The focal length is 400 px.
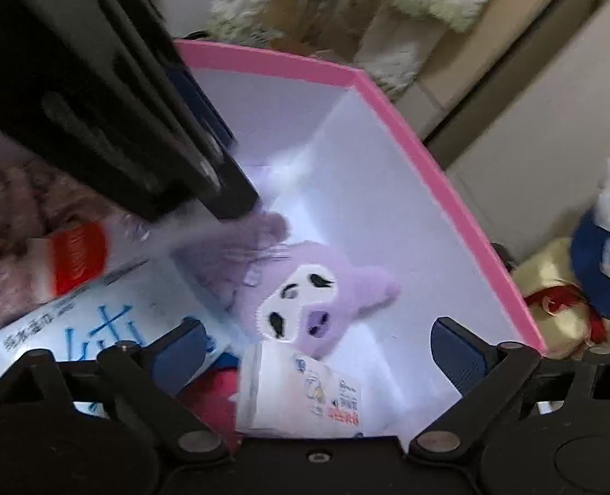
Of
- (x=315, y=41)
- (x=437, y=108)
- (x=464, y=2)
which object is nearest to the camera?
(x=464, y=2)

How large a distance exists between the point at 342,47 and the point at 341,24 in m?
0.090

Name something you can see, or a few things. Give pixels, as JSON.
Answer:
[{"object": "white pack", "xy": [104, 251]}]

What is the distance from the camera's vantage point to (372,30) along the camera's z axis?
3.225ft

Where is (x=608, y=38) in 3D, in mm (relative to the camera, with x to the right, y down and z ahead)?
(601, -412, 555)

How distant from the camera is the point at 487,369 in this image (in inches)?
3.83

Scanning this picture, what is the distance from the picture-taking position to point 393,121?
243 millimetres

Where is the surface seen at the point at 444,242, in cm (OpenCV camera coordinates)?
(8.1, -0.3, 22.6)

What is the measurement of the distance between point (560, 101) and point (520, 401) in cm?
83.2

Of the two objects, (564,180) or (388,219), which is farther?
(564,180)

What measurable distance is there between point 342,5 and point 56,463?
1388 millimetres

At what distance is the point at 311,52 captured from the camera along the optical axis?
3.357 ft

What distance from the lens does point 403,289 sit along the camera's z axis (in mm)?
253

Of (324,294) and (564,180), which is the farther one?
(564,180)

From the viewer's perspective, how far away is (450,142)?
3.094ft

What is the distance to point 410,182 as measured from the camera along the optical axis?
0.239m

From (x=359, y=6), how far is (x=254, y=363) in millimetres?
1254

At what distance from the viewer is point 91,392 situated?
0.267 ft
